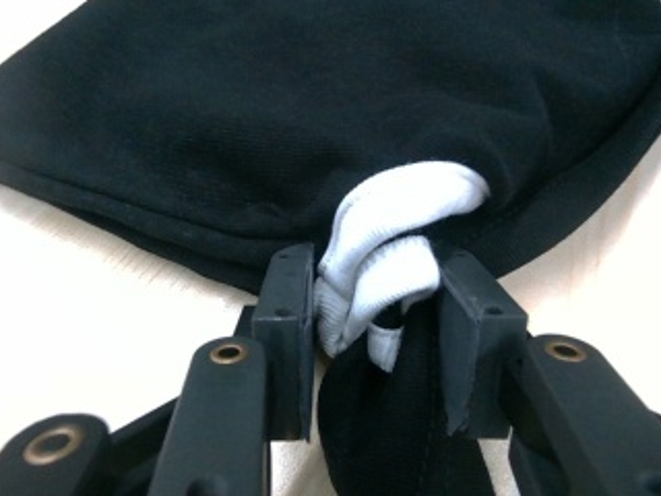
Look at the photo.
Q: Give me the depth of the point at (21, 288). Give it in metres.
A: Approx. 0.139 metres.
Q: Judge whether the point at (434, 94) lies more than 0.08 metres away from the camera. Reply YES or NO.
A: YES.
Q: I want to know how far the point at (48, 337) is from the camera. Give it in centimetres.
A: Approx. 13.2 centimetres.
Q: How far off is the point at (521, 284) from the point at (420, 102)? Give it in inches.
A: Approx. 2.9 inches.
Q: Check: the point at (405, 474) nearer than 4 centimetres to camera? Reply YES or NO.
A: NO.
